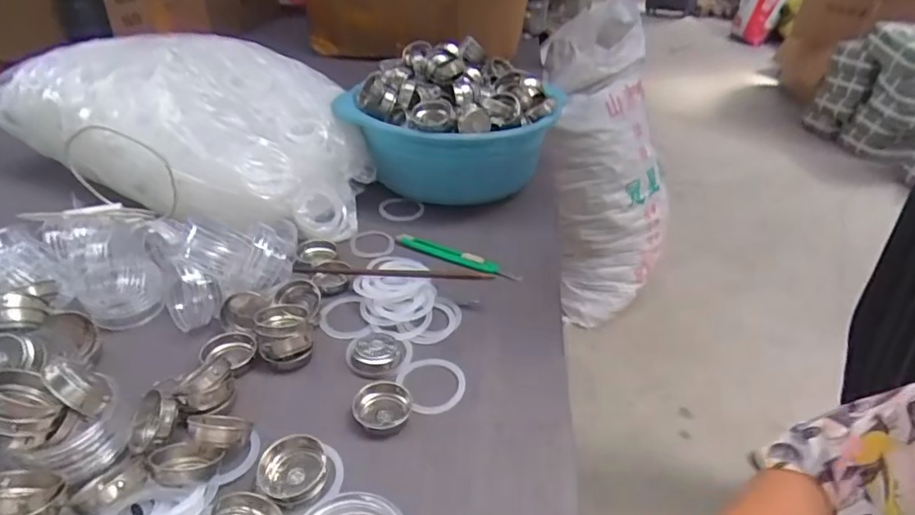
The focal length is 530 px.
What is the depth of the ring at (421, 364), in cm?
44.7
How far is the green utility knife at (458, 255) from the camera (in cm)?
59.6
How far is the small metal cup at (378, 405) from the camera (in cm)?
41.5
